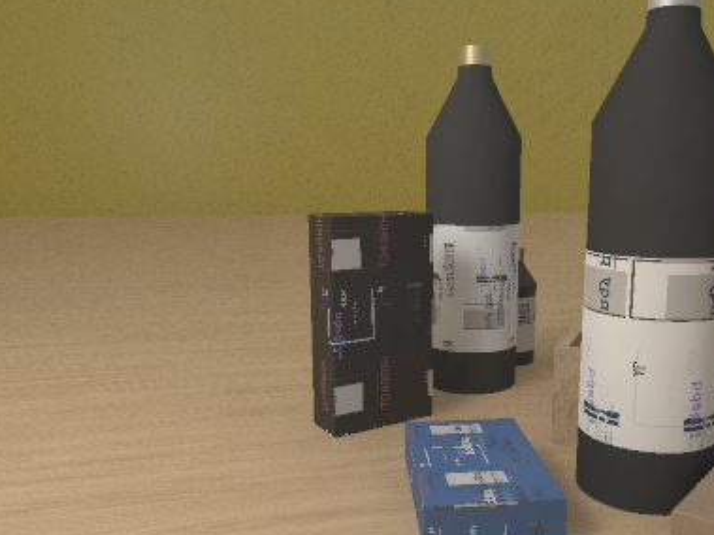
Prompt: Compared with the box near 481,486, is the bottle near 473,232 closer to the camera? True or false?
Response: False.

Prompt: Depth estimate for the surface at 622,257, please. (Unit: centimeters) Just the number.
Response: 39.5

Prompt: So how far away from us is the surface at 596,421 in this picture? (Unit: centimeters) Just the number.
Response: 42.0

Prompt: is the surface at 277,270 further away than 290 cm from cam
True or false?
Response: False.

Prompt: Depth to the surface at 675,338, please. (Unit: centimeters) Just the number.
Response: 38.6

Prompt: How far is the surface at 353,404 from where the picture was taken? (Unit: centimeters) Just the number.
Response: 55.0

